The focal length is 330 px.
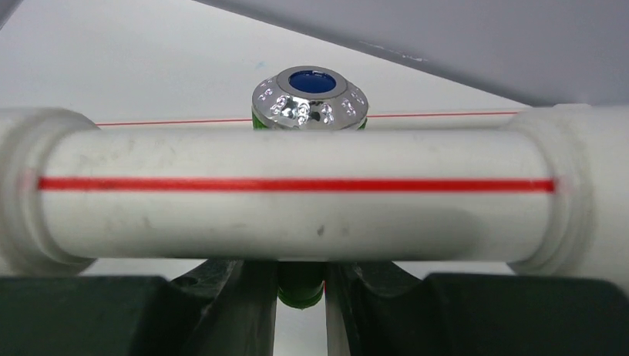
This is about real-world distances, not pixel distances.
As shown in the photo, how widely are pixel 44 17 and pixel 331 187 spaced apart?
72.0cm

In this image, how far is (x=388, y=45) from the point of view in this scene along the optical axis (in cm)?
50.5

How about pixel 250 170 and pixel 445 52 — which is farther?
pixel 445 52

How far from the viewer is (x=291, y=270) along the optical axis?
0.13m

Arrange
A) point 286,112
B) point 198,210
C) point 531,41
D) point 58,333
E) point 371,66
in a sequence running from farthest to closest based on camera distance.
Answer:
point 371,66
point 531,41
point 286,112
point 198,210
point 58,333

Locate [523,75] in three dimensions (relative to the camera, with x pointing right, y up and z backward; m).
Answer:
(0.287, 0.141, -0.459)

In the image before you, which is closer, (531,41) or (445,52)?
(531,41)

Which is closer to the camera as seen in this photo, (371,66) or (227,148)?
(227,148)

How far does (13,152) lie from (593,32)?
502 mm

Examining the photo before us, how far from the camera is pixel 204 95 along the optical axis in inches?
19.62

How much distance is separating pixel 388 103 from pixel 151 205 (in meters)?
0.47

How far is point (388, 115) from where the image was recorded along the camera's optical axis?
1.581 ft

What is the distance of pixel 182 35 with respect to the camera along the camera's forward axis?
0.53 metres

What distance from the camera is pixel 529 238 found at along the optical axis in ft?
0.21

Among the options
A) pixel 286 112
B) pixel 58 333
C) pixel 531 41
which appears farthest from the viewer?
pixel 531 41

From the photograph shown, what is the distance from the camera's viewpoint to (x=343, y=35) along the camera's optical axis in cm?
51.7

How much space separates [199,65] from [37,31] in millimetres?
290

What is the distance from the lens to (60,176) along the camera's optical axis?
0.212 ft

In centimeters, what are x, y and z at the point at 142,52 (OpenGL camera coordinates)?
(-27.6, 20.2, -52.2)

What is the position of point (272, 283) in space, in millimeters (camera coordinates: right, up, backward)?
(-14, -36, -113)

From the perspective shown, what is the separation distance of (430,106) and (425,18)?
12.1cm

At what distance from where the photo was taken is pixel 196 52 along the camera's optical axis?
0.52 m

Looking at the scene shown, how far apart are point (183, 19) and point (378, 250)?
1.945 ft
